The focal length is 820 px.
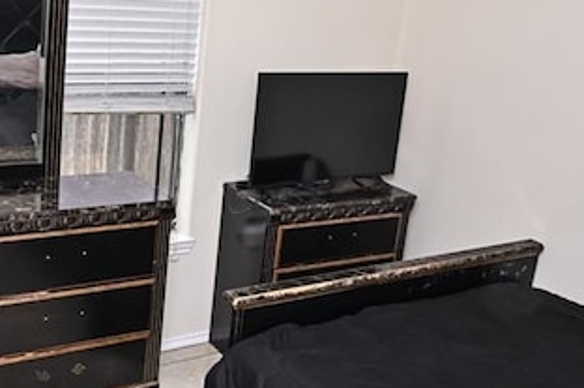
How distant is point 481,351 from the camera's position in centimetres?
293

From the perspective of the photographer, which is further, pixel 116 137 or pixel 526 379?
pixel 116 137

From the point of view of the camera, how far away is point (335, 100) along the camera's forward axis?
12.9 feet

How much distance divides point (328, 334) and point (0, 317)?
46.9 inches

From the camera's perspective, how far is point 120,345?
328 cm

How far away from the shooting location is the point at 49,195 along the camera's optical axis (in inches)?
121

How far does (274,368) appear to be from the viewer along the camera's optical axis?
2628 mm

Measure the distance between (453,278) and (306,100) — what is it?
105 centimetres

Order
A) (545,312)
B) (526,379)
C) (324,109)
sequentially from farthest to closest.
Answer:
(324,109), (545,312), (526,379)

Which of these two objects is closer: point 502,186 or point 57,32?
point 57,32

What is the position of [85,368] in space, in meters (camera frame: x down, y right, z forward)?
(0.70, -0.83, 3.21)

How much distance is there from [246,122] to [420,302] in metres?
1.21

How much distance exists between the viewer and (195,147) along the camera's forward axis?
3730 mm

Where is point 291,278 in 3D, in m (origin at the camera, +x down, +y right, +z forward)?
(0.40, -0.01, 3.89)

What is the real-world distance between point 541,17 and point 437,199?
1.03m

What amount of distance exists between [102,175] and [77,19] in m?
0.65

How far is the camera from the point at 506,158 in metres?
3.82

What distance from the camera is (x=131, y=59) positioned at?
347cm

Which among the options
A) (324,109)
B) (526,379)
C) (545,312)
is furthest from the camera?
(324,109)

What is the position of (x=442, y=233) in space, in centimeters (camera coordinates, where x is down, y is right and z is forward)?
(20, 75, 419)

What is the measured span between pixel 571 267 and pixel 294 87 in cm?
142

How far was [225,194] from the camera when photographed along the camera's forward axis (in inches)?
154
